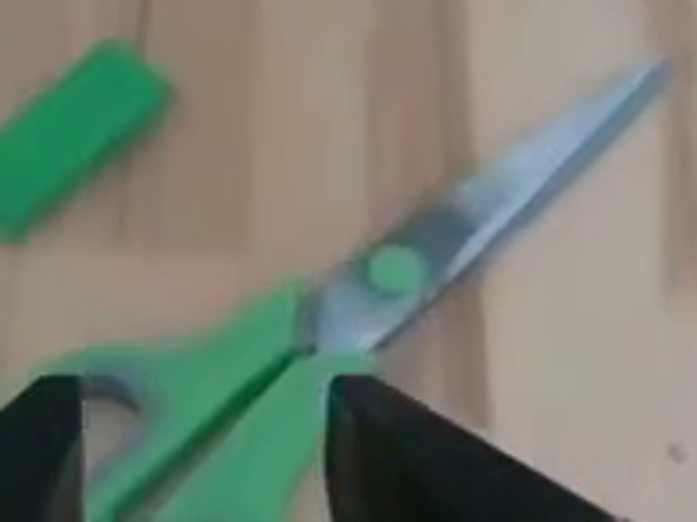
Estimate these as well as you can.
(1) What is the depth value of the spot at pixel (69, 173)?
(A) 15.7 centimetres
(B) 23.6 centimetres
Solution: B
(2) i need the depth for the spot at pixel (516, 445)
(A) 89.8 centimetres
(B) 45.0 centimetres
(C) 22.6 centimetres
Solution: C
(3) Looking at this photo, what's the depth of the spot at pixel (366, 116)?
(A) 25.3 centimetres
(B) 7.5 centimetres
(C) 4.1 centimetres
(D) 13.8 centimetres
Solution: A
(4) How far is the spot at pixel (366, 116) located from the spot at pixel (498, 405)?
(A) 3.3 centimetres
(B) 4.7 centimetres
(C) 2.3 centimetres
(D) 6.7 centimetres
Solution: D
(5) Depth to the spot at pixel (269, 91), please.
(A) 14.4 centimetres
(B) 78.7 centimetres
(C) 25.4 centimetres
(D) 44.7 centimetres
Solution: C
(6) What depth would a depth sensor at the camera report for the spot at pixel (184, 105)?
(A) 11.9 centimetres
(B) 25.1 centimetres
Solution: B
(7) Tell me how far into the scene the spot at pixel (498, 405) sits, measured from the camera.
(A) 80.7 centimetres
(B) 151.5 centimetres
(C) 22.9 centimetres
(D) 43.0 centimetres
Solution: C
